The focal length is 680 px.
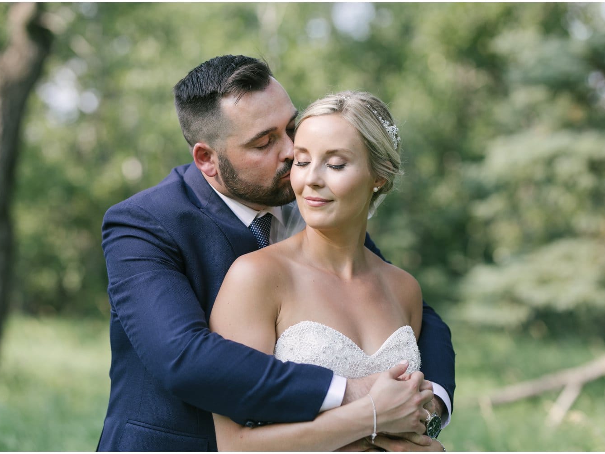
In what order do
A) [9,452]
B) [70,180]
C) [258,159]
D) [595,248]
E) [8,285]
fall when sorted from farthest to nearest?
[70,180]
[595,248]
[8,285]
[9,452]
[258,159]

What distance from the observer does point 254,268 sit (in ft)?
8.33

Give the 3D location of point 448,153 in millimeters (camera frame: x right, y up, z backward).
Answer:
(4001, 2025, -18734)

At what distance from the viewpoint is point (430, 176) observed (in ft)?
58.6

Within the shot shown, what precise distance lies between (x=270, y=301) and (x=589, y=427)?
5231mm

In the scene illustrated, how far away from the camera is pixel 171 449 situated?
2679mm

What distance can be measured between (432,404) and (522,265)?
32.6ft

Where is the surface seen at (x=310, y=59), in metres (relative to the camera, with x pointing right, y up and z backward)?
(0.21, 4.28, -17.48)

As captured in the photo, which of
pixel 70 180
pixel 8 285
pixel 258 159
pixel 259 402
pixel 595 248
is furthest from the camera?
pixel 70 180

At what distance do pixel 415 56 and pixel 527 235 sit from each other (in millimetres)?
6624

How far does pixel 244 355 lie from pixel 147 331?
381 mm

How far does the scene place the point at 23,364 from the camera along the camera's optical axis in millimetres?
10760

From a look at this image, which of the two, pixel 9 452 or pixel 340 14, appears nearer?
pixel 9 452

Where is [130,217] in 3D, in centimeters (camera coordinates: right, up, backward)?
(-69, 4, -274)

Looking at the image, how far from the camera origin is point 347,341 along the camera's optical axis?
8.50ft

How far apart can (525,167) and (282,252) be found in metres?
10.3

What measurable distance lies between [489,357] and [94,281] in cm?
1201

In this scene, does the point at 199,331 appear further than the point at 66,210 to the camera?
No

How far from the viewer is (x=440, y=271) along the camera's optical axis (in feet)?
54.6

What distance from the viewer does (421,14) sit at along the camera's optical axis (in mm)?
19432

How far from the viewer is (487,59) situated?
19.1m

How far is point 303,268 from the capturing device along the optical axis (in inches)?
107

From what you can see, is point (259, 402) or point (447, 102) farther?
point (447, 102)
